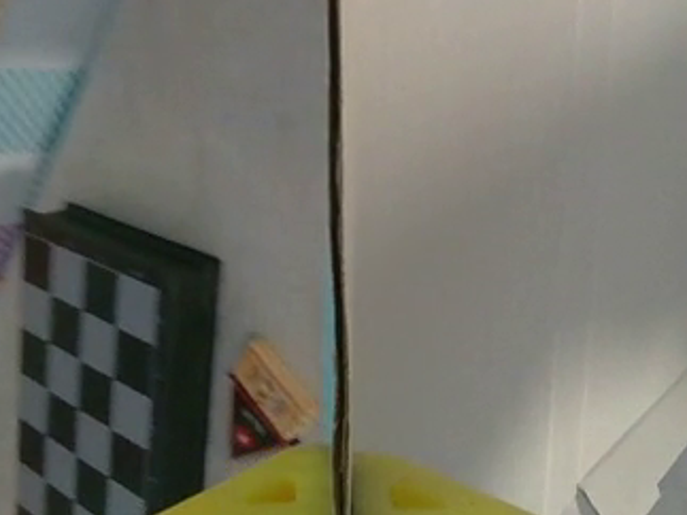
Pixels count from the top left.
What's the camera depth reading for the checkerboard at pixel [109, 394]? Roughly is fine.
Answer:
61 centimetres
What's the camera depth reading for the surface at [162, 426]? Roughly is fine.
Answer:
58 centimetres
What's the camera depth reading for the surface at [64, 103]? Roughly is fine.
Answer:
67 centimetres
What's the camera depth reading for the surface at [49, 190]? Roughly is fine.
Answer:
69 centimetres
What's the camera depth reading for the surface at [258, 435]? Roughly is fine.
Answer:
57 centimetres
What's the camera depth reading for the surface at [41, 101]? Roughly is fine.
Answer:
65 centimetres
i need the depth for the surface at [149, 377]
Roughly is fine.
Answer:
58 centimetres
